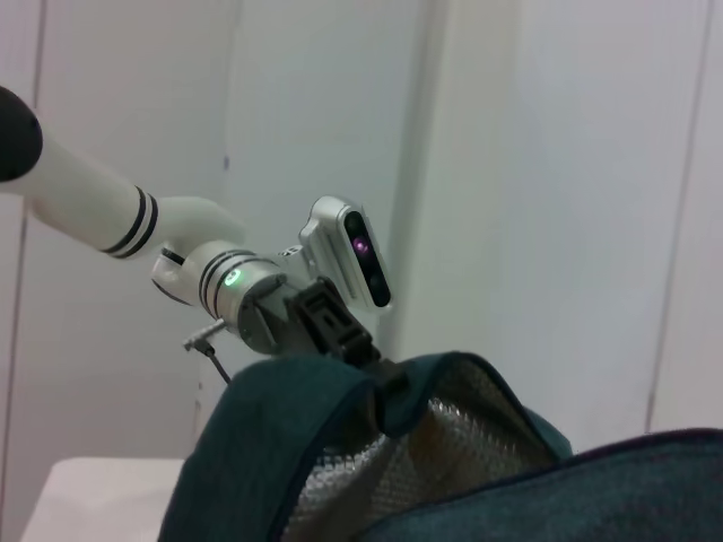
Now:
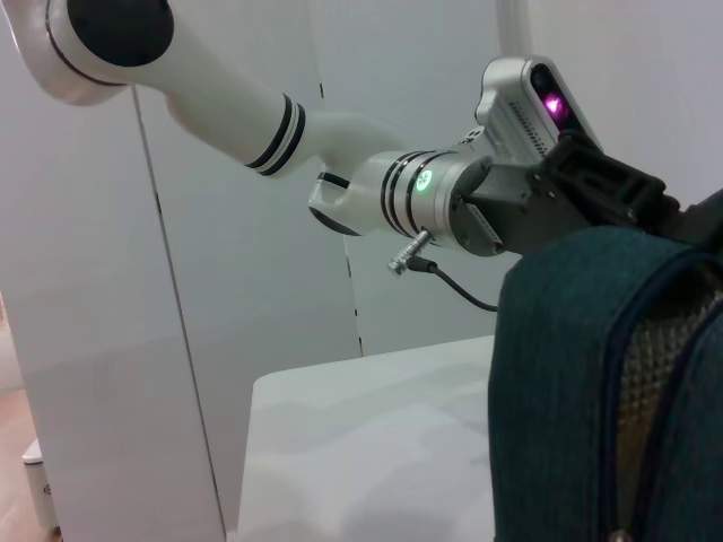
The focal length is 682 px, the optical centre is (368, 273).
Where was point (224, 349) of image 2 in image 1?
[49, 396]
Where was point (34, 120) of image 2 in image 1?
out of view
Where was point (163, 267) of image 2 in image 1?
[7, 297]
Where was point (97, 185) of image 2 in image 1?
out of view
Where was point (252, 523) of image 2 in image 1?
out of view
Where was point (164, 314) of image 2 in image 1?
out of view
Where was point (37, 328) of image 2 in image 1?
out of view
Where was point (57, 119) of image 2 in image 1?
out of view
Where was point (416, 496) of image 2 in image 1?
out of view
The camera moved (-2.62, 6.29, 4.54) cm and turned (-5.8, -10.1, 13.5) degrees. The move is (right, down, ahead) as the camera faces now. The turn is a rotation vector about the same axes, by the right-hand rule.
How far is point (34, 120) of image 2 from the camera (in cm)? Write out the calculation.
In image 1: out of view, so can't triangulate
Depth by eye ≈ 153.8 cm
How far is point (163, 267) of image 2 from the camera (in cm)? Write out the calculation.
In image 1: (7, 297)
Lens distortion: small
Without the rotation = (7, 297) rotated by (5.8, 10.1, -13.5) degrees = (156, 293)
Parallax in y = 293 - 267 = 26 px
Pixels from centre = 293 - 273 = 20 px
Depth = (focal length × move down - pixels from centre × move ahead) / parallax = (682 × 6.29 - 20 × 4.54) / 26 = (4289.78 - 90.8) / 26 = 4198.98 / 26 = 161.5 cm
